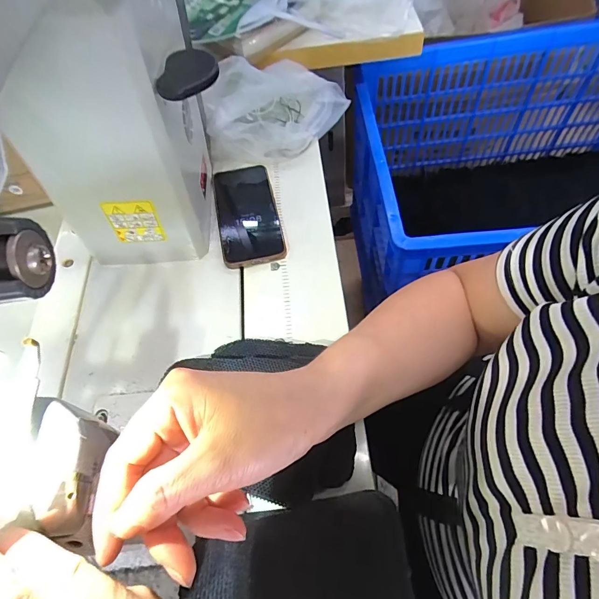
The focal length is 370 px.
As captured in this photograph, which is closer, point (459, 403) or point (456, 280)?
point (456, 280)

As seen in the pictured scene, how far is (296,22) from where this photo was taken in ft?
1.85

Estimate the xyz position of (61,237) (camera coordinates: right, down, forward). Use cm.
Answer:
(-29.4, -7.7, 46.3)

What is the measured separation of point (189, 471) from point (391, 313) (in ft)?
0.61

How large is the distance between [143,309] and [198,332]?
69mm

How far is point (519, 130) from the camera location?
87.7cm

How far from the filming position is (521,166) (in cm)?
95.8

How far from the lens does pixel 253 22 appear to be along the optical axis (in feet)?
1.83

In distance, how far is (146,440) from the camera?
0.584ft

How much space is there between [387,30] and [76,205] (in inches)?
21.35

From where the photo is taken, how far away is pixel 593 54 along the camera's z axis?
73.0 cm

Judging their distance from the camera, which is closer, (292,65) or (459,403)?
(459,403)

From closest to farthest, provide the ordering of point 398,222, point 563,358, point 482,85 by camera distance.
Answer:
point 563,358 → point 398,222 → point 482,85

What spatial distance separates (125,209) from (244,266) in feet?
0.46

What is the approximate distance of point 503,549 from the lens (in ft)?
0.69

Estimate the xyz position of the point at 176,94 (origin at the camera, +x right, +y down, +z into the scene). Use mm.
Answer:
(-92, -154, 282)

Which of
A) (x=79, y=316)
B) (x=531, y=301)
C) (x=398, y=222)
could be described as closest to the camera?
(x=531, y=301)

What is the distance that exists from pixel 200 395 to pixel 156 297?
0.27 meters

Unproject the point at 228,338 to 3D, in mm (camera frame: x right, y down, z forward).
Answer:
(-76, 42, 402)

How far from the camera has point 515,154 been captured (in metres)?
0.93

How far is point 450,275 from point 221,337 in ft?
0.78

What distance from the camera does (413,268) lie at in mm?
562
